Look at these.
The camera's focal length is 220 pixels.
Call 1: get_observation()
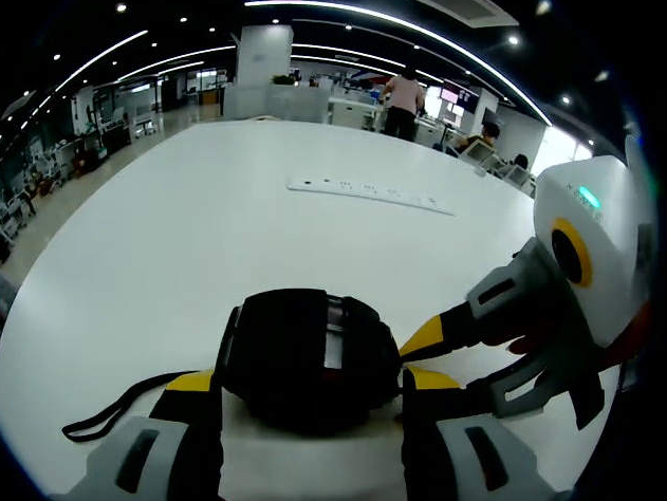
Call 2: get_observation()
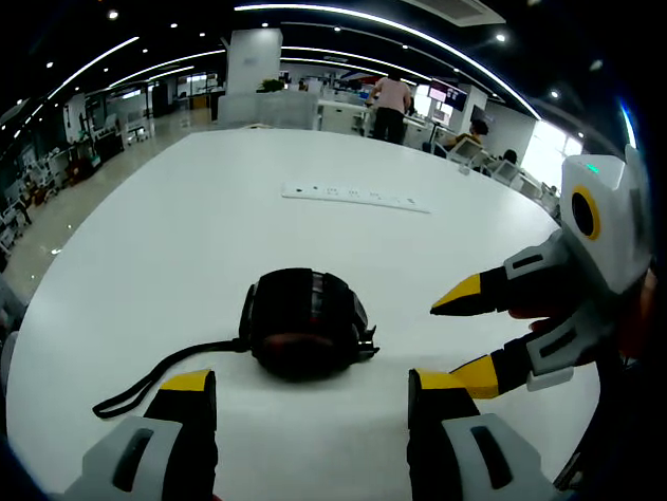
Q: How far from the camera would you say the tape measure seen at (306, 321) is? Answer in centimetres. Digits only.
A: 12.3
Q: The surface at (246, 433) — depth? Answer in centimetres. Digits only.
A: 11.9
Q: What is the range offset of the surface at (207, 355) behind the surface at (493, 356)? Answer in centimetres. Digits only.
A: 6.4
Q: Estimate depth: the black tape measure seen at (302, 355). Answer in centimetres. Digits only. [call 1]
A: 6.7
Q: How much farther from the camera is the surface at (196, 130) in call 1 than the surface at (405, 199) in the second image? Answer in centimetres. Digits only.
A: 13.2
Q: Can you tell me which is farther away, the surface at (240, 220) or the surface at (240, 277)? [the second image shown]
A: surface at (240, 220)
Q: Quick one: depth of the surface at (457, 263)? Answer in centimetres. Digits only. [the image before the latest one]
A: 26.5
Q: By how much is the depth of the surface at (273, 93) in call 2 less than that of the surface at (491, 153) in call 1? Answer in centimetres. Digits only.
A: 137.4
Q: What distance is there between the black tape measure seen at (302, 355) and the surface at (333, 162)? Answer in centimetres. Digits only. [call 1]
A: 43.7
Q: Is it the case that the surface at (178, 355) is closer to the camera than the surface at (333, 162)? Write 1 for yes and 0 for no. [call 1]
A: 1
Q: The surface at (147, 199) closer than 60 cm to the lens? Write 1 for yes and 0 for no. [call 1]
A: 1
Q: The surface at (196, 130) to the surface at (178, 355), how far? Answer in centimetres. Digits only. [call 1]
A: 77.4
